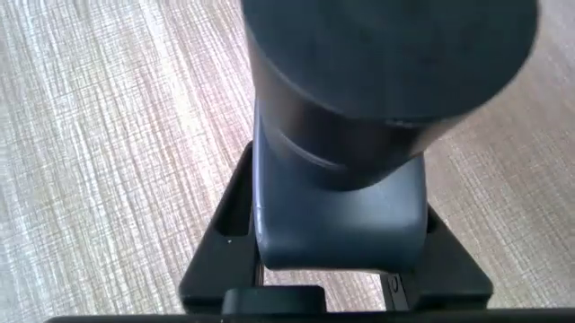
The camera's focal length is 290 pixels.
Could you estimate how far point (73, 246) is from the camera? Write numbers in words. Fifteen centimetres
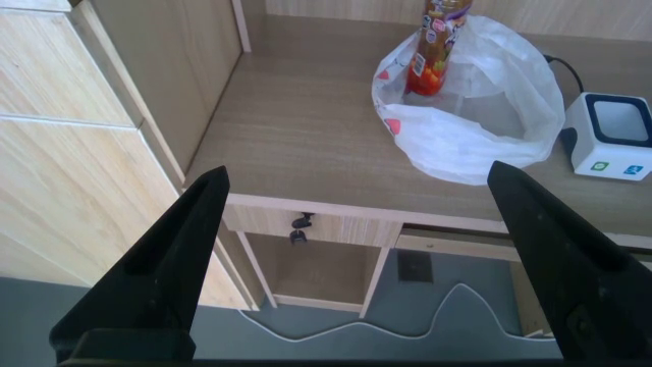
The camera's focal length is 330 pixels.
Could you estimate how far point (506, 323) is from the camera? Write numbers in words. One hundred six centimetres
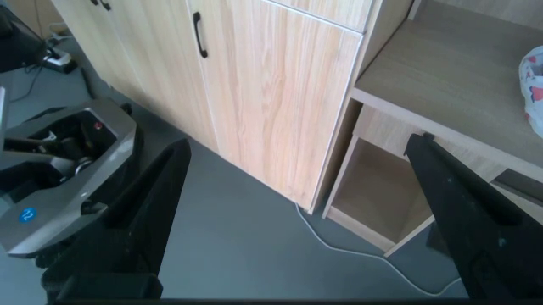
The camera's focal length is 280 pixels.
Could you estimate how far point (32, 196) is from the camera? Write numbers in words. Ninety-three centimetres
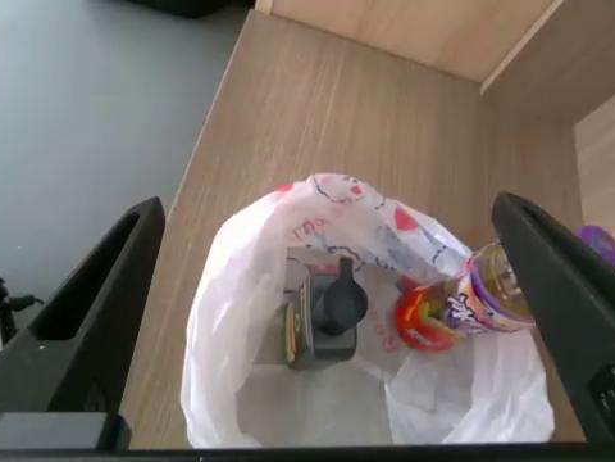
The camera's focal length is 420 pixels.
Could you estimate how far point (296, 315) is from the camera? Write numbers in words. Thirty-four centimetres
